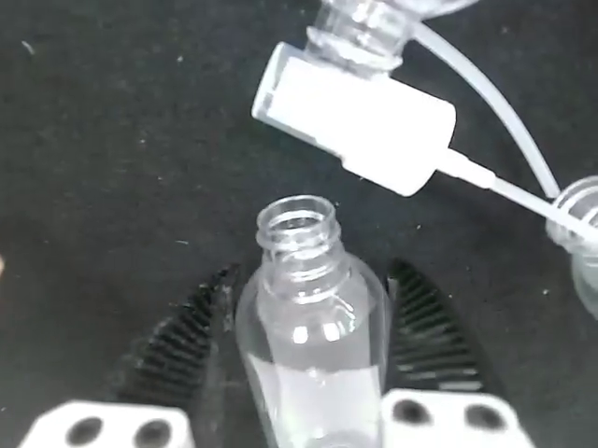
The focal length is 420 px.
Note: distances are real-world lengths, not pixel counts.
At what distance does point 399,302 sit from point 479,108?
0.185ft

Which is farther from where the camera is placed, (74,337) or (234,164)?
(74,337)

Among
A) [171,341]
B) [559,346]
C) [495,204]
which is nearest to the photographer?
[171,341]

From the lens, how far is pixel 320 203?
11.4 cm

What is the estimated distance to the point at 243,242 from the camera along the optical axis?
0.128 meters

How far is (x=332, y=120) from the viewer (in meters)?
0.096

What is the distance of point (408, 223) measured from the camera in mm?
130

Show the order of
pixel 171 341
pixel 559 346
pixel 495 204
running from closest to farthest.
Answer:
pixel 171 341 → pixel 495 204 → pixel 559 346

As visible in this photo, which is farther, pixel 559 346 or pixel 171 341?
pixel 559 346

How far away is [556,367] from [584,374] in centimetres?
1.5

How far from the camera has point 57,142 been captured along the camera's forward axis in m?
0.110

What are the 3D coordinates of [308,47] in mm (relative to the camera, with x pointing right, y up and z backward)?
(3, 37, -91)

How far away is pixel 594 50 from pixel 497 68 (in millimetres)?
27

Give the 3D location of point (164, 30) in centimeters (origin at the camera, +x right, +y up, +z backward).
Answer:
(-3.0, 4.4, -10.0)

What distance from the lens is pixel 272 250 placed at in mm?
110

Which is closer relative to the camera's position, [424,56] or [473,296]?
[424,56]

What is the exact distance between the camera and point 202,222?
0.124m

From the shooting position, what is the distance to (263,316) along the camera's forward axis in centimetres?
11.5

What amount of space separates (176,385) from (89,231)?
5.7 cm

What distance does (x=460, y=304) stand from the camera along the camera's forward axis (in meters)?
0.147

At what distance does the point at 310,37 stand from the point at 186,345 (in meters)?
0.074

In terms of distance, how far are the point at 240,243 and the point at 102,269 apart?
4.2 cm

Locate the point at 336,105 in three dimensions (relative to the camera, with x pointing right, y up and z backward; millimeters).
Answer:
(9, 25, -94)
